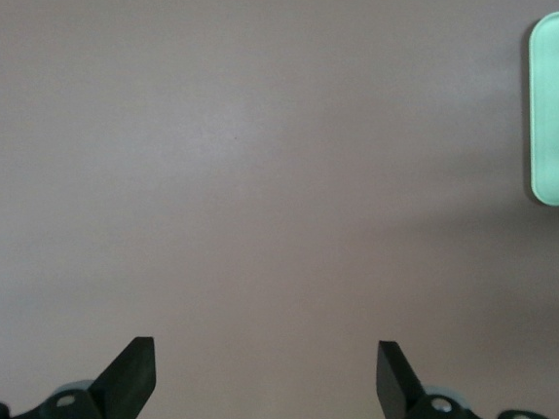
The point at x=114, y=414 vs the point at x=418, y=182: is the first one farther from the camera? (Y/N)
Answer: N
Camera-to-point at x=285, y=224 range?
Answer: ~23.7 inches
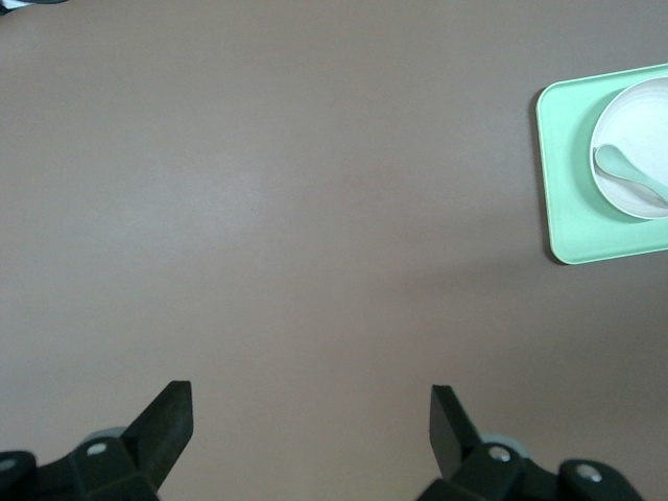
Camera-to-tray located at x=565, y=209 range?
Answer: ~23.4 inches
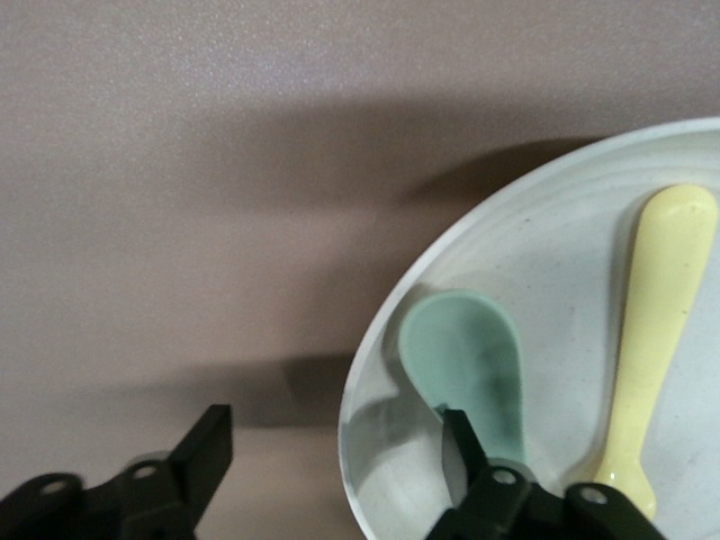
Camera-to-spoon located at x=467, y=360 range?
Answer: ~5.8 inches
